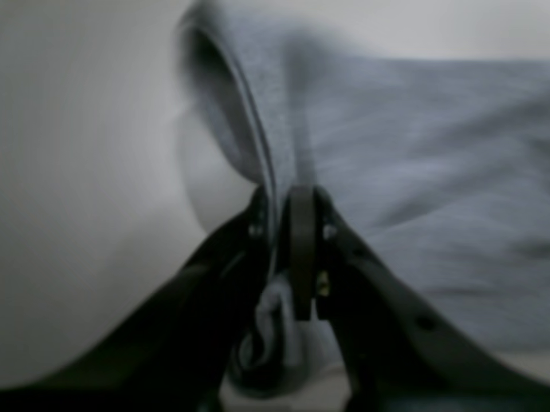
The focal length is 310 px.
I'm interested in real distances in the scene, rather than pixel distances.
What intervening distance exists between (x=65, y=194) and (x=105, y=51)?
99mm

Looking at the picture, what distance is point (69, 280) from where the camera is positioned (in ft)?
0.648

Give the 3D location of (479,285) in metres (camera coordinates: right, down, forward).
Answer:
(0.104, 0.040, 0.153)

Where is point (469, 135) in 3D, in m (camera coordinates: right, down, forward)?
(0.104, -0.037, 0.162)

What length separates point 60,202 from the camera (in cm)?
20.5

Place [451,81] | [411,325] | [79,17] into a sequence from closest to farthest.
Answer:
[411,325] → [451,81] → [79,17]

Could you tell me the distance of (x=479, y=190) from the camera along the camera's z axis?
0.159 meters

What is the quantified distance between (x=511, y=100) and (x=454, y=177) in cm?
5.2

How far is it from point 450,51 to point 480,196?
0.092 m

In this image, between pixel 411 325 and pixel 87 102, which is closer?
pixel 411 325

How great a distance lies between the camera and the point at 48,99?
0.215 metres

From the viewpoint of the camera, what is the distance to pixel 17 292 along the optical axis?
20.1 centimetres

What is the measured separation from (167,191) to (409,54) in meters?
0.170

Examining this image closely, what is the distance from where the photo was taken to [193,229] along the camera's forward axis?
191 millimetres

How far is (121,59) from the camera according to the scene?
0.695 ft

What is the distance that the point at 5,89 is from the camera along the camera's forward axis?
0.221 metres

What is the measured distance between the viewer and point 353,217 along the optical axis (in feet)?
0.532

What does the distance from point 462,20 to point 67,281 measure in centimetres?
29.3

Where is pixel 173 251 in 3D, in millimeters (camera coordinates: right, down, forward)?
(-61, 28, 191)

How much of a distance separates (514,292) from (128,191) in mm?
224

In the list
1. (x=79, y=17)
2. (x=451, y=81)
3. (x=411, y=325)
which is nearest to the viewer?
(x=411, y=325)

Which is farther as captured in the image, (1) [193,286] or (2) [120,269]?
(2) [120,269]
